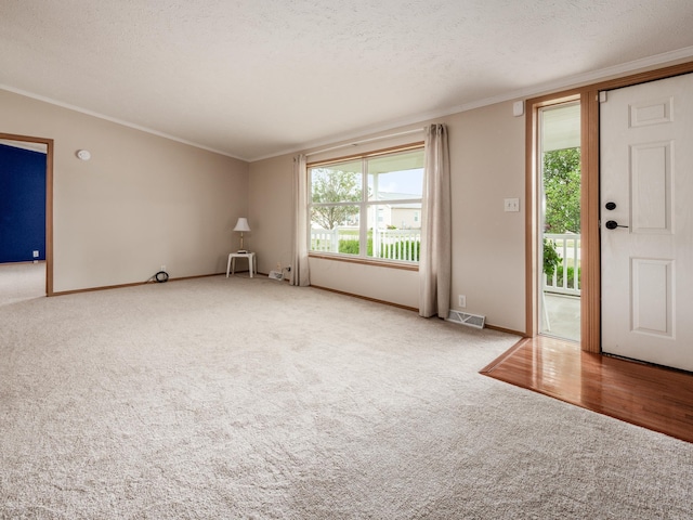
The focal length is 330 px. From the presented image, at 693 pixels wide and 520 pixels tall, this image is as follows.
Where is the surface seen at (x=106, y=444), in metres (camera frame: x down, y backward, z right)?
(0.82, -1.46, -1.06)

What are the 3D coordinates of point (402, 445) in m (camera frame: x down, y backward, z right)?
(0.83, -1.48, 0.25)

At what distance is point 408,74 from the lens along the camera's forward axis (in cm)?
288

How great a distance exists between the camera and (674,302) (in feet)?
7.65

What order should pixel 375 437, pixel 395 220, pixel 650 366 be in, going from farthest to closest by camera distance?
pixel 395 220
pixel 650 366
pixel 375 437

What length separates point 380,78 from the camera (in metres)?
3.00

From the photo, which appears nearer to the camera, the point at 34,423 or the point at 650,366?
the point at 34,423

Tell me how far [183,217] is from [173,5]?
3997 millimetres

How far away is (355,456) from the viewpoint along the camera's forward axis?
4.62 feet

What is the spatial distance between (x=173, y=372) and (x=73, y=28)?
2894mm

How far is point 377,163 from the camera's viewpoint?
4.48 m

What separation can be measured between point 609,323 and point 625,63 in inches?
77.2

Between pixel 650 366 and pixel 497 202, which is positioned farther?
pixel 497 202

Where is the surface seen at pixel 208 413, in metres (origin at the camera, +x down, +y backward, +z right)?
(0.80, -1.73, -0.72)

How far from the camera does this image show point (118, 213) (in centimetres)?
502

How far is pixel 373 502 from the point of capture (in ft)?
3.83

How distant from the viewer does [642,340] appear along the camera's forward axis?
2.47m

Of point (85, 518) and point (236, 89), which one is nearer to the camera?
point (85, 518)

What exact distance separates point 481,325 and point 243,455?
8.47ft

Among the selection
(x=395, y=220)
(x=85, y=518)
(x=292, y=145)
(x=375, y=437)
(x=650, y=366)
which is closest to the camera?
(x=85, y=518)

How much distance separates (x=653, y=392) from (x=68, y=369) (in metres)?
3.75

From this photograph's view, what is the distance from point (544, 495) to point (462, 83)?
302 centimetres

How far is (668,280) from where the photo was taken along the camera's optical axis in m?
2.35
